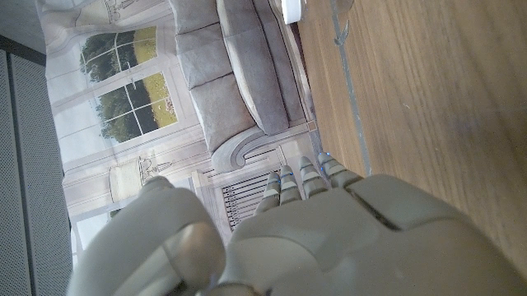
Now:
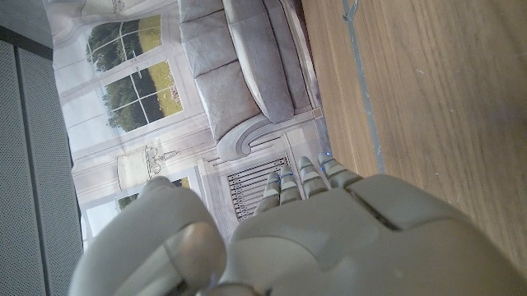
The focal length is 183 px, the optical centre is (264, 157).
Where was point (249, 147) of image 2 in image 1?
[244, 159]
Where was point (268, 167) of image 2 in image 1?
[262, 179]
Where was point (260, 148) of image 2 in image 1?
[254, 160]
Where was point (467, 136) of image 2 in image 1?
[450, 175]
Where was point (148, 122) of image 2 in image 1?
[142, 133]
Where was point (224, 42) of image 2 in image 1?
[219, 55]
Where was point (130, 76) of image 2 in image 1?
[124, 86]
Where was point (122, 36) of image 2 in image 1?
[117, 47]
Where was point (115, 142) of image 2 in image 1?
[108, 153]
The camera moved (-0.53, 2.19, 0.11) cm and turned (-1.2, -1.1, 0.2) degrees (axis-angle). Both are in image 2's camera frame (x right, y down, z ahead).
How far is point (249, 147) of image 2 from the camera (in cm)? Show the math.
In image 1: (244, 159)
Lens distortion: small
Corrected for the turn = (244, 159) rotated by (1.2, 1.1, -0.2) degrees = (248, 155)
Parallax in y = 155 - 147 = 8 px, too small to triangulate
Depth by eye ~ 54.1 cm
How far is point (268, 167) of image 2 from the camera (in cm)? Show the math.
In image 1: (262, 179)
Lens distortion: small
Corrected for the turn = (262, 179) rotated by (1.2, 1.1, -0.2) degrees = (266, 175)
Parallax in y = 175 - 167 = 8 px, too small to triangulate
Depth by eye ~ 53.0 cm
